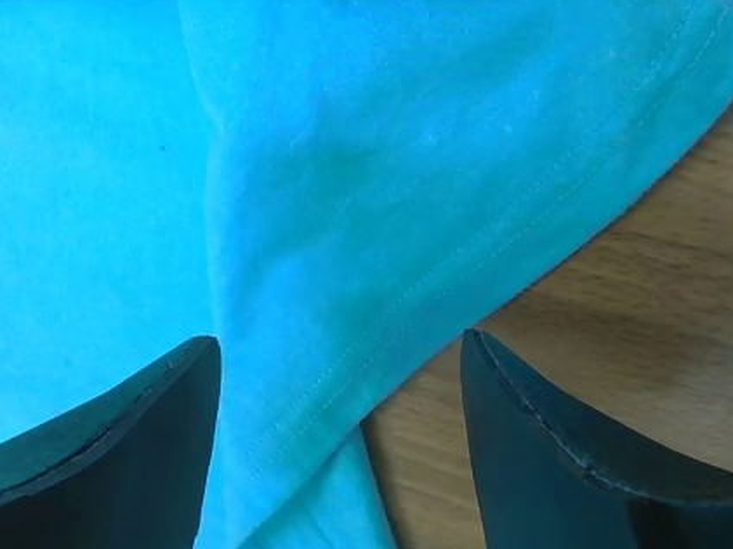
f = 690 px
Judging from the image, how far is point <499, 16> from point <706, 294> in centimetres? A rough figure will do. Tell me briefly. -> Approximately 8 cm.
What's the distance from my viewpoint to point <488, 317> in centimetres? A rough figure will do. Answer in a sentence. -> I'd say 17 cm.
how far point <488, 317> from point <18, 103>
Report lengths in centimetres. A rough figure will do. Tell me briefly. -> ~16 cm
